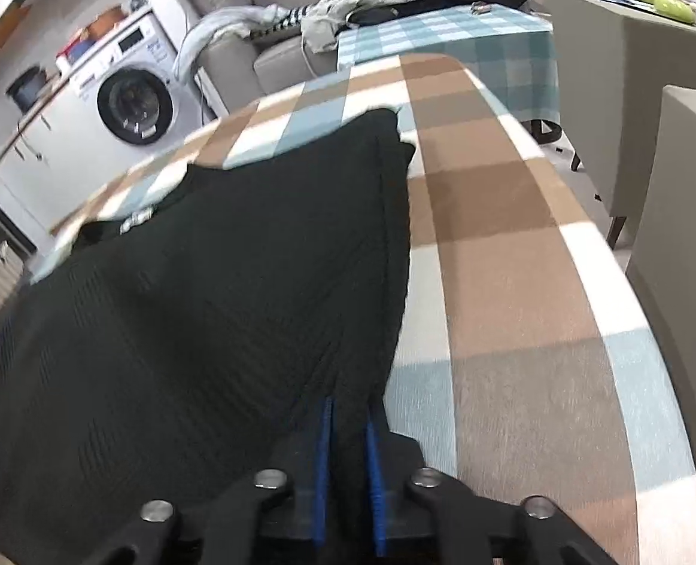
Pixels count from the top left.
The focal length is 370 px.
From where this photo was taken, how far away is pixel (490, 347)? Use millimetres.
Roughly 153 mm.
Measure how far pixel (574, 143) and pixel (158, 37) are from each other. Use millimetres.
Roughly 2039 mm.
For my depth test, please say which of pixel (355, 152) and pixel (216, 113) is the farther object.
Pixel (216, 113).
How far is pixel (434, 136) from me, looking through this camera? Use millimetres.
Roughly 280 mm.
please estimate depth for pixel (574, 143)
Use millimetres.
Roughly 768 mm.
